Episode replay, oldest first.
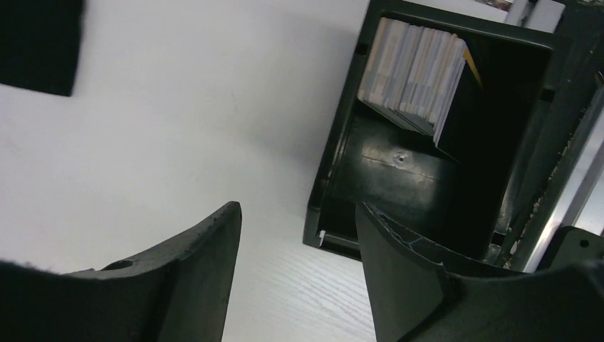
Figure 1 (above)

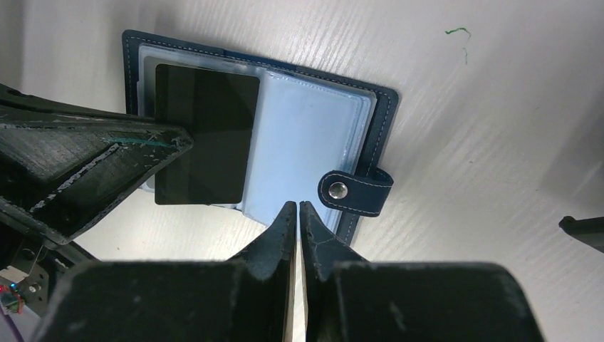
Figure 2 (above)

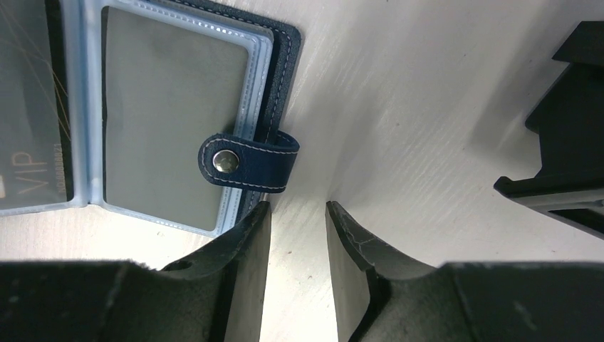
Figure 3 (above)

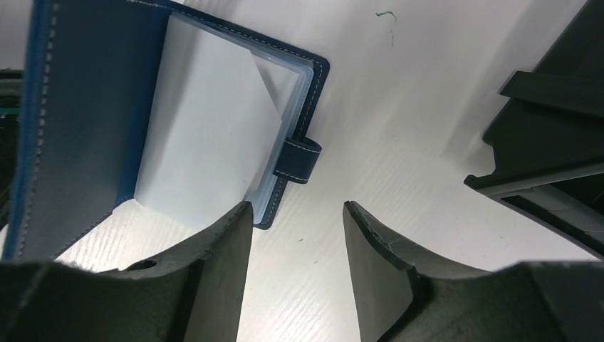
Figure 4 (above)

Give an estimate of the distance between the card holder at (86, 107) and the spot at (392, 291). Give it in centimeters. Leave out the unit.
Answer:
10.9
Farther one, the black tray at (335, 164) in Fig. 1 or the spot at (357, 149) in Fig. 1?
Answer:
spot at (357, 149) in Fig. 1
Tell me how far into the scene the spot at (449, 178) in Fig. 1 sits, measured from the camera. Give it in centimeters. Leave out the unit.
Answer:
26.1
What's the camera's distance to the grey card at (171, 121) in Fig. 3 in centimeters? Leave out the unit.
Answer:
12.6
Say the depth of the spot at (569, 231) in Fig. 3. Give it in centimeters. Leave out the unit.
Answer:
15.4
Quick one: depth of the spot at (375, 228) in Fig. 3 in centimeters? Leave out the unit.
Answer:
15.7
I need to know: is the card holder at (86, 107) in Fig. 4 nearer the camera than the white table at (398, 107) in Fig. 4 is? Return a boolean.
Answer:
true
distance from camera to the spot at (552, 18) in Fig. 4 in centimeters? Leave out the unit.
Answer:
15.8
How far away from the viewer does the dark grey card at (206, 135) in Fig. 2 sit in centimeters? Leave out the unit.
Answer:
18.1
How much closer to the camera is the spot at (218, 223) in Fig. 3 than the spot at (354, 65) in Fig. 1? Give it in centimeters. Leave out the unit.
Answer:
5.1
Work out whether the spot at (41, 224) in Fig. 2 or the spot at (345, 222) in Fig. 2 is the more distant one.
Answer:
spot at (345, 222) in Fig. 2
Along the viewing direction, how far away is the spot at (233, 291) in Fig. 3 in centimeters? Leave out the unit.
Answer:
6.9
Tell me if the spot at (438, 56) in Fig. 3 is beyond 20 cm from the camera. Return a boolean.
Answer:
false
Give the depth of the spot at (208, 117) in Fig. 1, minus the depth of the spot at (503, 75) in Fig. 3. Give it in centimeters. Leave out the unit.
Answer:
17.0
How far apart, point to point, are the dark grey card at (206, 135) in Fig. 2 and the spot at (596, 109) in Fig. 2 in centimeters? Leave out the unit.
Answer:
19.0
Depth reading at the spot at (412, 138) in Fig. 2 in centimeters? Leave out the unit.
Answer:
16.3
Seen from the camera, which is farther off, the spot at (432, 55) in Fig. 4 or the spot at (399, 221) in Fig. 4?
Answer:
spot at (399, 221) in Fig. 4
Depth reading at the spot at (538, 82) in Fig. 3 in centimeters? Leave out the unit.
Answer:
12.3
